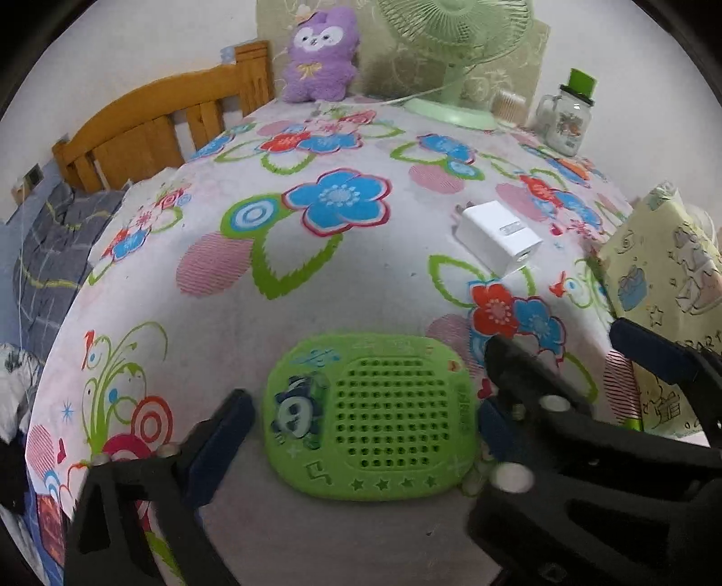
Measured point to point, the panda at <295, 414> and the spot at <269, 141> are 0.315 m apart.
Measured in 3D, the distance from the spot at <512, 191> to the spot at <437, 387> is 0.228 m.
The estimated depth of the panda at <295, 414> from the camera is 0.104 m.
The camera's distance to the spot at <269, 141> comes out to 0.274 m.
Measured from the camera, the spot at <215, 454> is 0.071 m away.
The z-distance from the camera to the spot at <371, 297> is 0.149 m.
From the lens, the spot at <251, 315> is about 0.139 m away.
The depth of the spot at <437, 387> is 0.112 m.
